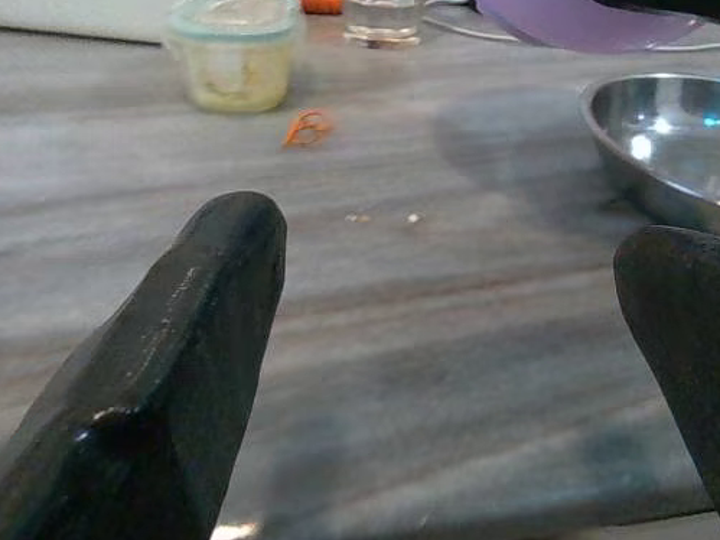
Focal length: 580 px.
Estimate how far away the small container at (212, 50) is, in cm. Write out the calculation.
Actual size ≈ 6.1 cm
Endpoints: (169, 50), (293, 50)
Size in pixels = 293 − 169 = 124 px
Distance = focal length × actual size / size in pixels = 580 × 6.1 / 124 = 28.5 cm
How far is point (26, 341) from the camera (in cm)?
16.0
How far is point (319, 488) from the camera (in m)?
0.130
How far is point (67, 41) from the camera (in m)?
0.379
